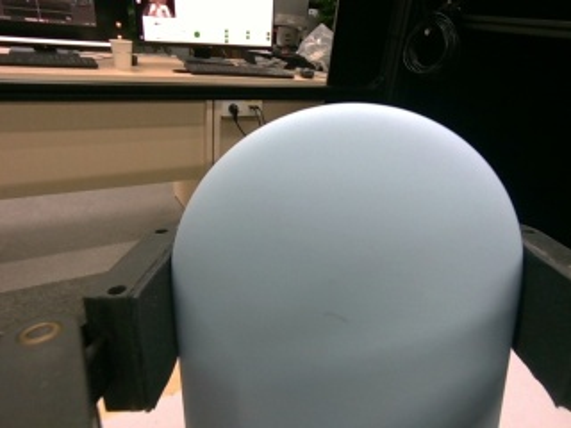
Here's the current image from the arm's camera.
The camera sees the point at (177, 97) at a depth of 39.7 inches.
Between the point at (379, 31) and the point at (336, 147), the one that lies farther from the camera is the point at (379, 31).
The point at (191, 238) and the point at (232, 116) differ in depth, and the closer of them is the point at (191, 238).
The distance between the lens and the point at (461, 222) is 2.9 inches.
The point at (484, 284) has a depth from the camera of 2.9 inches.
